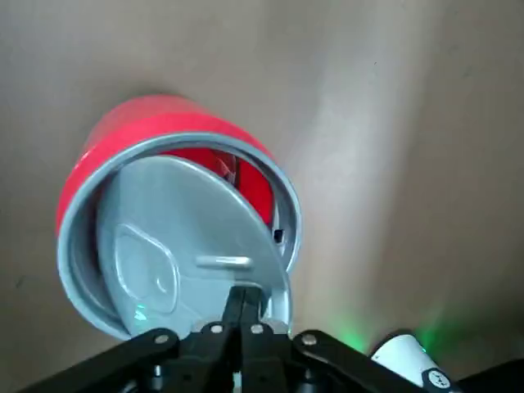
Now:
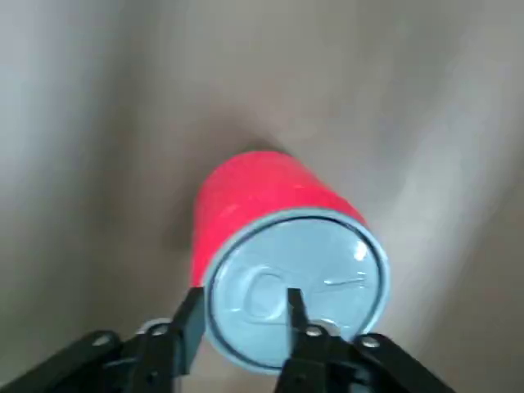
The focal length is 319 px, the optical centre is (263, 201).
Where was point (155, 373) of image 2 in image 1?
on the gripper
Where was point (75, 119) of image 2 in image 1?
out of view
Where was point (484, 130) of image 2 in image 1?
[390, 29]
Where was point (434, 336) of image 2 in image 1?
[385, 256]
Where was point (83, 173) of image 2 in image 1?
out of view
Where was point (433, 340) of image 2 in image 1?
[385, 259]
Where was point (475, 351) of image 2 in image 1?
[425, 259]
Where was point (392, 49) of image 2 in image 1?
out of view
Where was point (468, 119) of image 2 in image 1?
[372, 19]
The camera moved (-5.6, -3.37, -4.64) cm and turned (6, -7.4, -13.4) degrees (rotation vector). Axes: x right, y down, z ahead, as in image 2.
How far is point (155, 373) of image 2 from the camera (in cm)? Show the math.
Same point in image 1: it moves with the camera, so can't triangulate
Depth ≈ 8.1 cm
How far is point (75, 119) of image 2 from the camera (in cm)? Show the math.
Same point in image 1: out of view, so can't triangulate
Depth ≈ 37.9 cm
